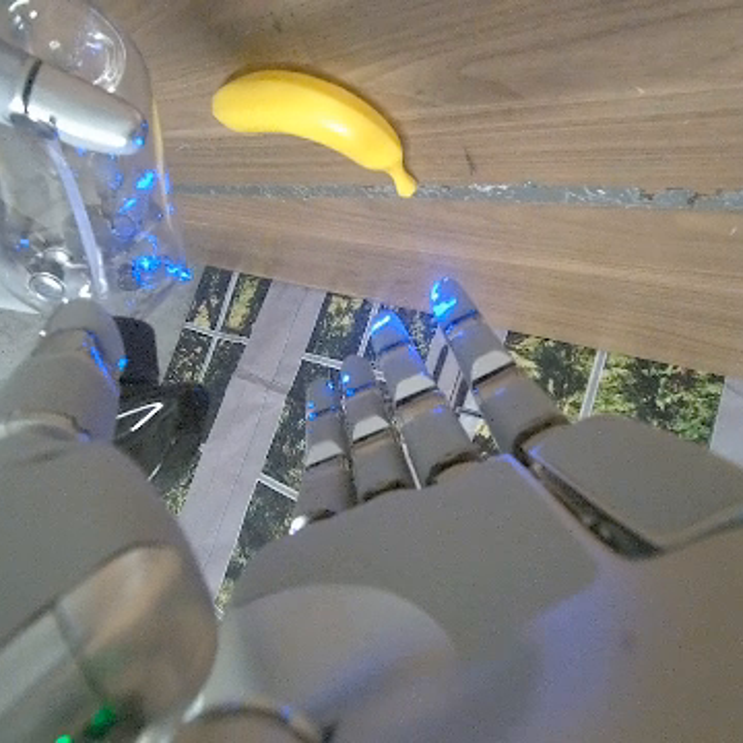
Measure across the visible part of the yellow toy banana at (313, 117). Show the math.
Physical size: about 13.1 cm
Opposite edges: (227, 84), (400, 152)
Size in the image = sqrt((400 - 227)^2 + (152 - 84)^2) = 186 px
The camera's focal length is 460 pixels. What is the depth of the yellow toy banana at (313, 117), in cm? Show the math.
Depth = focal length * physical size / size in the image = 460 * 13.1 / 186 = 32.4 cm
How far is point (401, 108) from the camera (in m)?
0.303
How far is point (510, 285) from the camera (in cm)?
46.9
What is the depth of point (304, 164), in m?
0.425
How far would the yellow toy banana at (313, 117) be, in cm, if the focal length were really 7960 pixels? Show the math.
Depth = focal length * physical size / size in the image = 7960 * 13.1 / 186 = 560.6 cm
